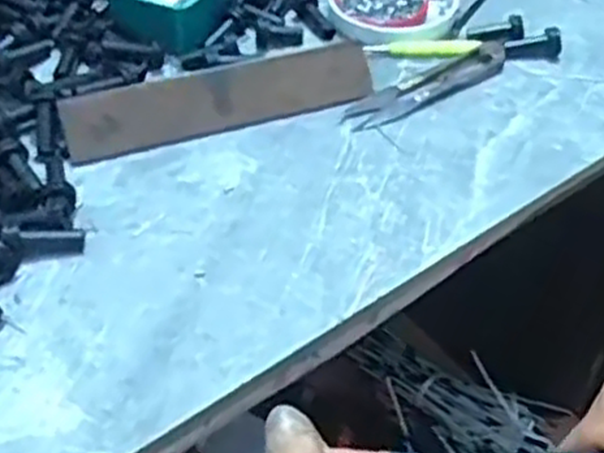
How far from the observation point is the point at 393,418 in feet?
4.06

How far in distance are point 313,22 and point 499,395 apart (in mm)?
730

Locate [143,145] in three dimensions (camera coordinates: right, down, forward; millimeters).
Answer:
(-92, -48, 497)

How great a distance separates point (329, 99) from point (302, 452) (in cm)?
30.9

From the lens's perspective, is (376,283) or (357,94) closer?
(376,283)

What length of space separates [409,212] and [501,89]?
130 millimetres

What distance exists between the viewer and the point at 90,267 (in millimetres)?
433

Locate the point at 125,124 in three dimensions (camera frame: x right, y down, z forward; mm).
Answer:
(-101, -59, 492)

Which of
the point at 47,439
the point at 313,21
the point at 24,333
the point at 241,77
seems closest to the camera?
the point at 47,439

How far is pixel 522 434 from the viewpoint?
1130 mm

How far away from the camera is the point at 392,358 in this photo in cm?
124.9

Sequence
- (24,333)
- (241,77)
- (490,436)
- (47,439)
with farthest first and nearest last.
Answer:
(490,436) → (241,77) → (24,333) → (47,439)

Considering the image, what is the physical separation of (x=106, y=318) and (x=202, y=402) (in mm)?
70

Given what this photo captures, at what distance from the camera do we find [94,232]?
0.45 meters

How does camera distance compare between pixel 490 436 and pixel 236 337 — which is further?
pixel 490 436

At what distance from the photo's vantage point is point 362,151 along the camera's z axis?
484 mm

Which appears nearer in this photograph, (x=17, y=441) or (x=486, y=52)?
(x=17, y=441)

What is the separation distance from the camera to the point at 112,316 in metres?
0.41

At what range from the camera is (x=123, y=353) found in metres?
0.39

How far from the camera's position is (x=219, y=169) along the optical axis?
47.7cm

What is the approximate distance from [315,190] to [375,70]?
0.396ft

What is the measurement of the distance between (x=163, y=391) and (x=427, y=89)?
0.26 metres

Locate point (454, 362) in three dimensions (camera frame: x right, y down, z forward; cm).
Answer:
(22.6, 20.1, 121.6)
